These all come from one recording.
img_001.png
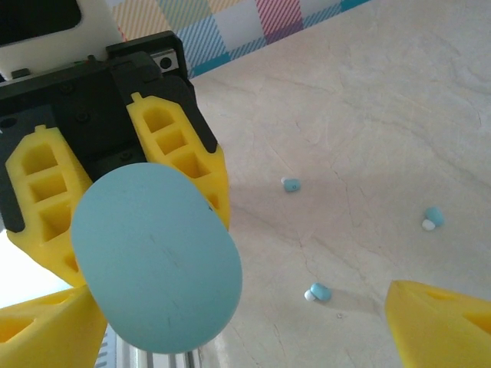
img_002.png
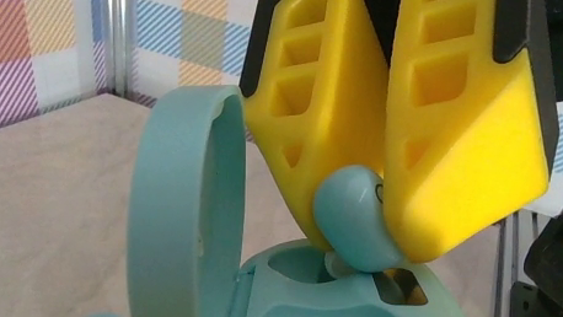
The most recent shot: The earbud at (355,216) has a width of 1.1 centimetres.
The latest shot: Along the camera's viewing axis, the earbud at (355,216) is 8.3 centimetres out.
